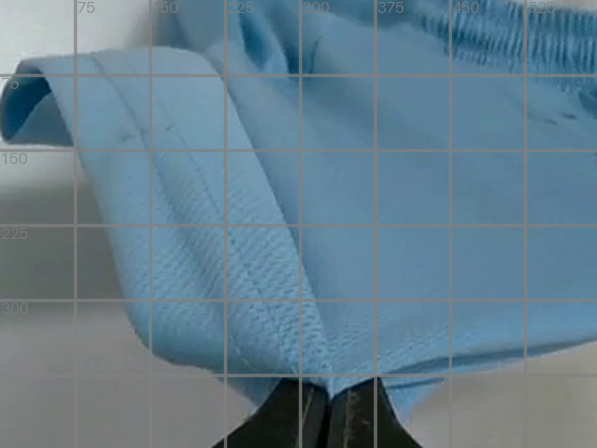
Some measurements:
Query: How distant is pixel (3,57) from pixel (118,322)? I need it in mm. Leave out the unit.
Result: 168
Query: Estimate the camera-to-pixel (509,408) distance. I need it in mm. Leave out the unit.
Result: 673
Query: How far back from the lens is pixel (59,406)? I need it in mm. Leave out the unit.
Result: 476
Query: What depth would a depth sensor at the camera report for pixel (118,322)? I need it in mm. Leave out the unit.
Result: 497
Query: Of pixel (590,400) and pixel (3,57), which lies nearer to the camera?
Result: pixel (3,57)
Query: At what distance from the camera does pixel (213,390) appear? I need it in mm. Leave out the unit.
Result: 528
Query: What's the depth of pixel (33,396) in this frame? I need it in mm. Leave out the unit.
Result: 468
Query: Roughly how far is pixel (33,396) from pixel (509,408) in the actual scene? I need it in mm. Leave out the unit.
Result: 402
